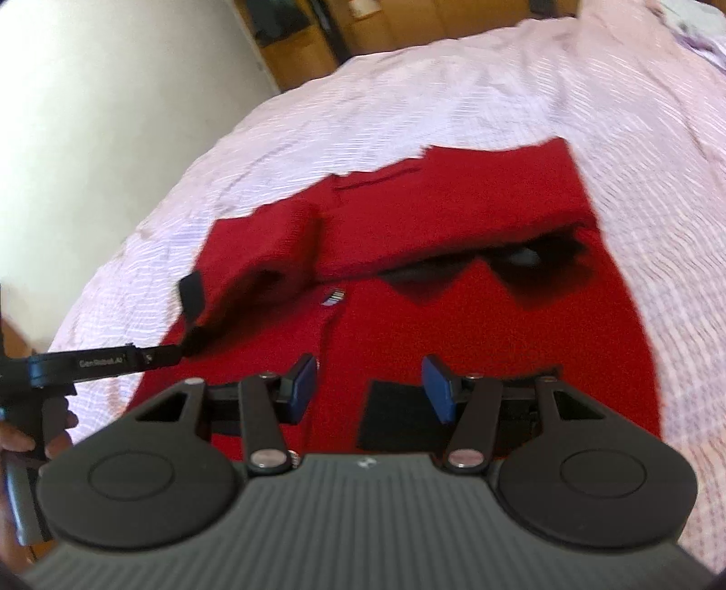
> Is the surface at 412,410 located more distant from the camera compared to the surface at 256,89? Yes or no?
no
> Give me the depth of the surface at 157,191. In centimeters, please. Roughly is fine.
approximately 177 cm
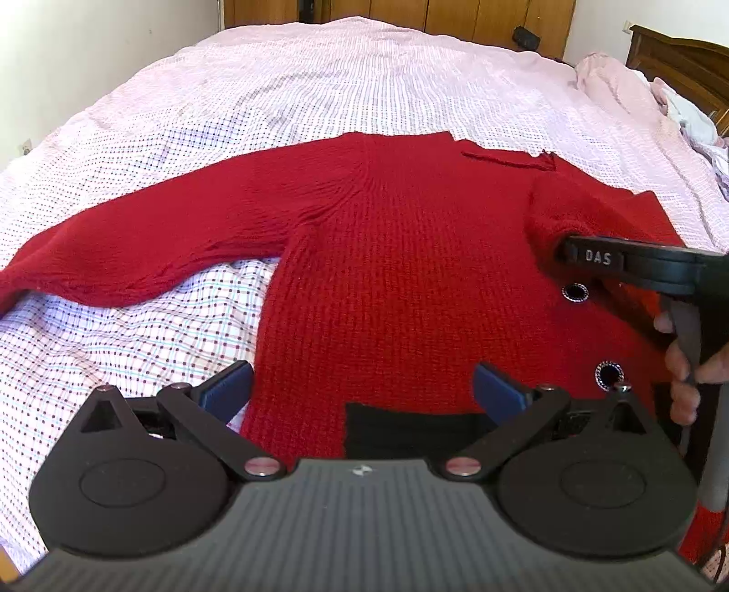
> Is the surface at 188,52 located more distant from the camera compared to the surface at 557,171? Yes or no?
yes
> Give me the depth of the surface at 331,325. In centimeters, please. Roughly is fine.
approximately 18 cm
